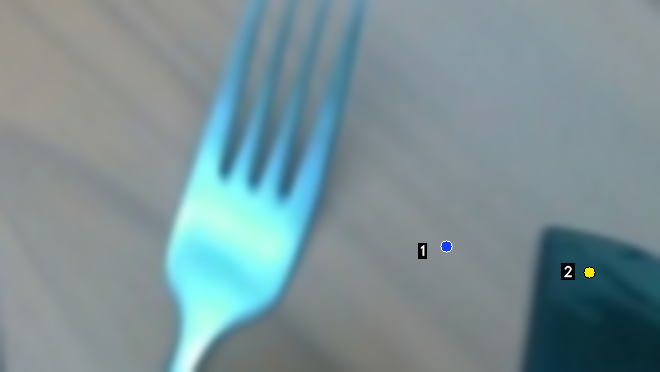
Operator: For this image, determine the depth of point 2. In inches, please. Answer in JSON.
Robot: {"result_in": 3.6}
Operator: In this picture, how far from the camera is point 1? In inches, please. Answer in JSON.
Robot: {"result_in": 5.9}
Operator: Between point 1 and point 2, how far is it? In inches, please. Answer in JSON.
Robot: {"result_in": 2.4}
